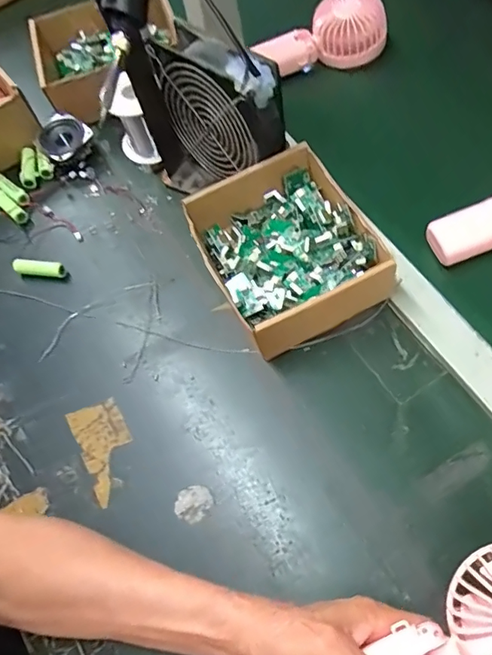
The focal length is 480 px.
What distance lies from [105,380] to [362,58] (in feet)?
1.577

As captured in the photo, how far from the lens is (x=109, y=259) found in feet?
1.733

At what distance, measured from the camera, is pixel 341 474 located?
0.376 m

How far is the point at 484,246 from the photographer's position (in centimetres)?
44.5

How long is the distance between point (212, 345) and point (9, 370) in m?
0.191

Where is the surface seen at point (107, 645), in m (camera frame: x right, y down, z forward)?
(-0.103, 0.238, 0.342)

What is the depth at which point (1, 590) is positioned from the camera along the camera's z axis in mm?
328

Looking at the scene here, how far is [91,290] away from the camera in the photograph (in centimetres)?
51.1

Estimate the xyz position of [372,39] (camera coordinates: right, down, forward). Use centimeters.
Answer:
(15.2, -33.1, 60.5)

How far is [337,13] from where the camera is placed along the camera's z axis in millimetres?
612

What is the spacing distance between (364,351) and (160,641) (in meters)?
0.277

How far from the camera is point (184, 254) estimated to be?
506 mm

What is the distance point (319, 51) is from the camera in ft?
2.032

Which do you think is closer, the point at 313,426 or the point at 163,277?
the point at 313,426

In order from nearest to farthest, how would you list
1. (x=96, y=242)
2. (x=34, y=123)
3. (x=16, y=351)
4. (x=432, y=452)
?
(x=432, y=452), (x=16, y=351), (x=96, y=242), (x=34, y=123)

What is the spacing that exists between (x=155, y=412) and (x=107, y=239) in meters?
0.208

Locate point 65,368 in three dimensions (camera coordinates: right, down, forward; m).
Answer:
(-0.165, 0.042, 0.471)

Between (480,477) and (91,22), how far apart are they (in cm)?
66.9

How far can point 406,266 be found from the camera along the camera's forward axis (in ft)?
1.456

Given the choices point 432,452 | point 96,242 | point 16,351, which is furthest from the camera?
point 96,242

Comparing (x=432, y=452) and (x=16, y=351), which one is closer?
(x=432, y=452)

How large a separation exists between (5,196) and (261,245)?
0.300 m

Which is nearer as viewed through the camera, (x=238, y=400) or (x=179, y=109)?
(x=238, y=400)
